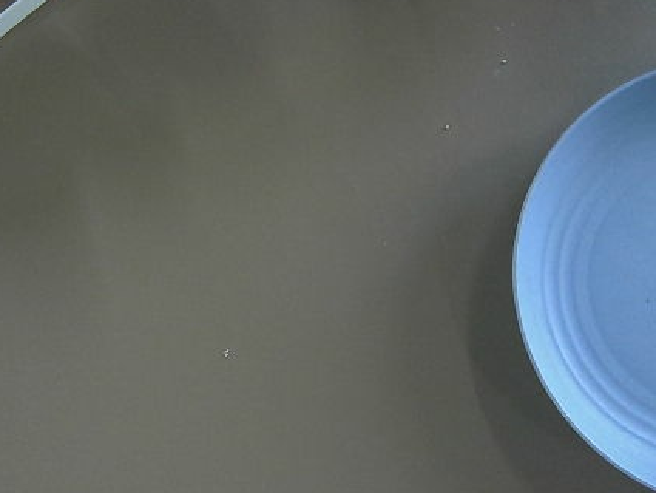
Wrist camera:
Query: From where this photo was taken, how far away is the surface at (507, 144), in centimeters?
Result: Around 39.6 centimeters.
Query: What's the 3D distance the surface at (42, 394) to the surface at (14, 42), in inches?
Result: Around 7.9 inches.
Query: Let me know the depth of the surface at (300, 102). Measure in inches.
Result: Around 15.8 inches.
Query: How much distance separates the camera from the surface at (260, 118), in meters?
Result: Around 0.401 meters.
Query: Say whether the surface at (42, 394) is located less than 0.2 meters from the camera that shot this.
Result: No.
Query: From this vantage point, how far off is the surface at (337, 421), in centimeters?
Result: Around 37.3 centimeters.
